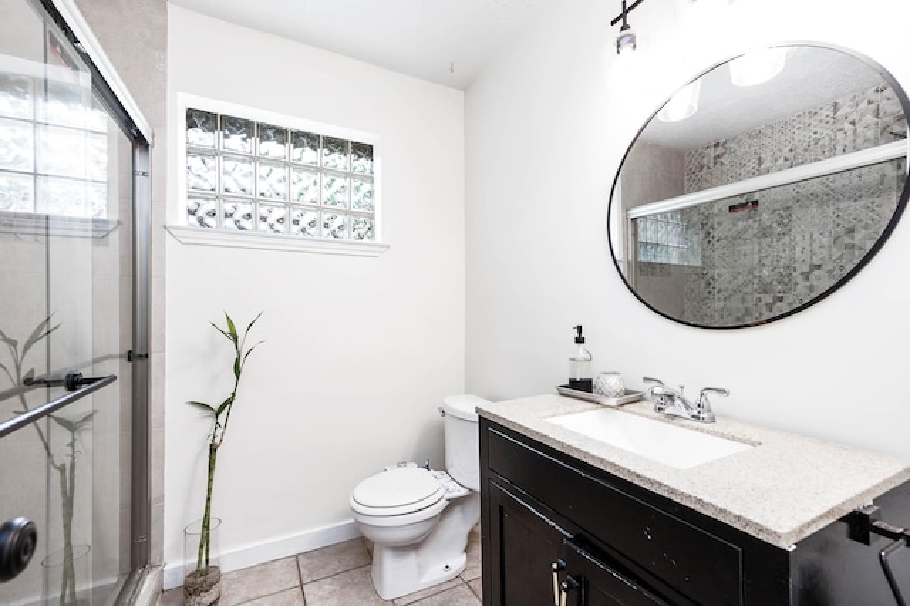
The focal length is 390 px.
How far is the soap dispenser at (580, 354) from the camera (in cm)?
151.1
